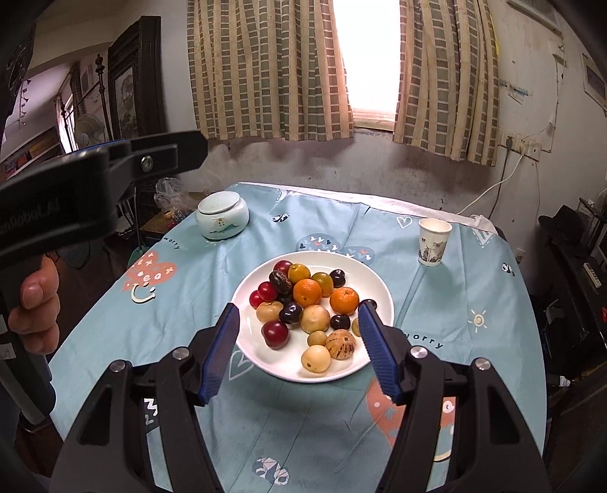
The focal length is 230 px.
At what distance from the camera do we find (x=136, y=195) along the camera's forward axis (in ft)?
4.672

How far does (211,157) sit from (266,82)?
2.184 feet

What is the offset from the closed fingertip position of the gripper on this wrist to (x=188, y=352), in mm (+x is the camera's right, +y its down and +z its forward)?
(-41, 1, -58)

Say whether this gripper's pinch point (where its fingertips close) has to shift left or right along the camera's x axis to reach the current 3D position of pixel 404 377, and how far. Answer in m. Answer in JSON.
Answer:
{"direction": "right", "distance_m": 0.034}

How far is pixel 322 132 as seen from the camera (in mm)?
913

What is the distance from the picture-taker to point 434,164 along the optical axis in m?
0.896

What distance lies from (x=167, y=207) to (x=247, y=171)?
525 mm

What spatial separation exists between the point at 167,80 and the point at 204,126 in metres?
0.523

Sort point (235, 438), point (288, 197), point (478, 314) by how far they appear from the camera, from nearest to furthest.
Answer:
point (235, 438) < point (478, 314) < point (288, 197)

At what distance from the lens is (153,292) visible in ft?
1.357

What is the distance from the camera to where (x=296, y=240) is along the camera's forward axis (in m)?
0.528

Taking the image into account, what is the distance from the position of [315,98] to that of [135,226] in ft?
5.436

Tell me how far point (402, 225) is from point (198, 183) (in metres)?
1.423

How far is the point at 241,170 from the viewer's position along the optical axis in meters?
1.320

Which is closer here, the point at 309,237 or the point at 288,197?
the point at 309,237

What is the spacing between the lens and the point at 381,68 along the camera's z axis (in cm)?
74.1

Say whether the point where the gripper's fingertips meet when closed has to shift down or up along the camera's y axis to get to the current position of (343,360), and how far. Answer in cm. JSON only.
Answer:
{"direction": "down", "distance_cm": 12.0}

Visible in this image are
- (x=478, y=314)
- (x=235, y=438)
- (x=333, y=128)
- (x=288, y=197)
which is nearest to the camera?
(x=235, y=438)

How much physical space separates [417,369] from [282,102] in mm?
1086

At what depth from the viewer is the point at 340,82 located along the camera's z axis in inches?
31.09

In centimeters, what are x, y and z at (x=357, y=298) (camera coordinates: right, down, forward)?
(8.7, 7.8, 34.6)

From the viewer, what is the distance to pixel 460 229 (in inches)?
19.45

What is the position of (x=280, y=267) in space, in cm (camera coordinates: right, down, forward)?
(-3.4, 3.6, 40.8)

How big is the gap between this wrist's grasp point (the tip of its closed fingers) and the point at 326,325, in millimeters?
213

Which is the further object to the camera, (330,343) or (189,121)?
(189,121)

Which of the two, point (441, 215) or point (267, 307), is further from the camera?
point (441, 215)

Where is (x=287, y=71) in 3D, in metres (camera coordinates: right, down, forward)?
(-0.053, -0.718, 0.749)
